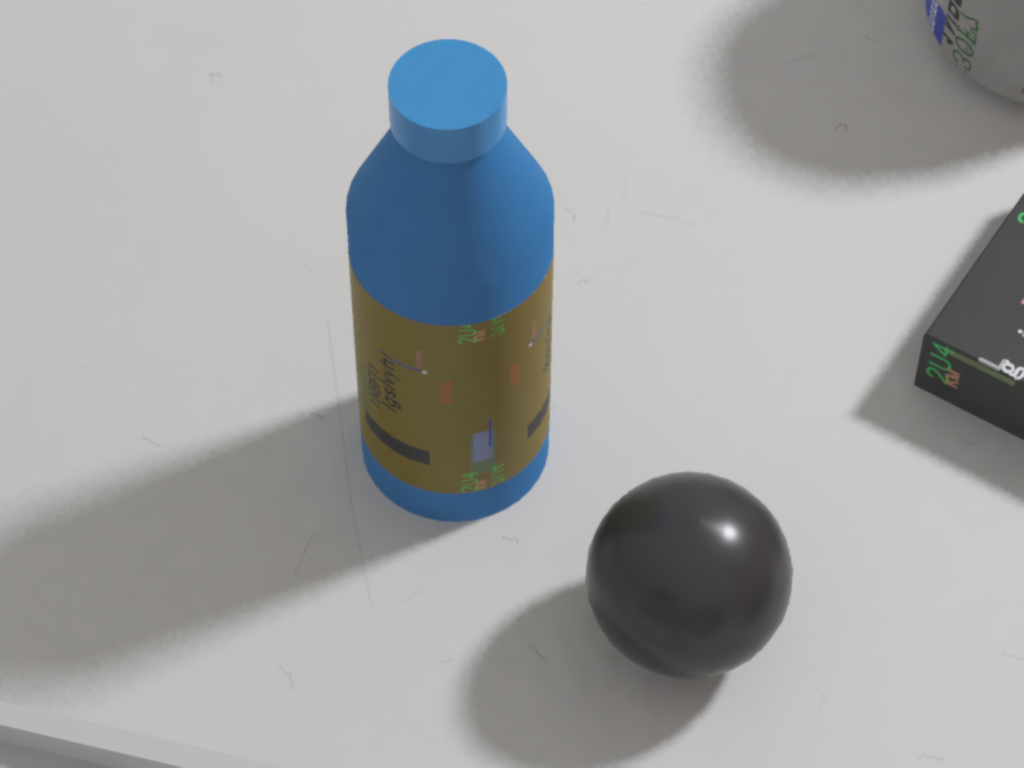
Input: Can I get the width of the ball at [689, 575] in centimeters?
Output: Approx. 5.6 cm
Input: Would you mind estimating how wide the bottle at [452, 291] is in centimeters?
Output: Approx. 5.4 cm
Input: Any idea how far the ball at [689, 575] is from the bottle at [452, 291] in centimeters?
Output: Approx. 9.9 cm
